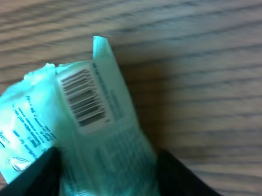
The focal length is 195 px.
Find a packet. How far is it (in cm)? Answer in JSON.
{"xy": [43, 118], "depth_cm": 8.9}
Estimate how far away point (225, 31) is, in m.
0.096
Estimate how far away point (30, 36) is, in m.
0.111
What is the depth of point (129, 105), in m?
0.093
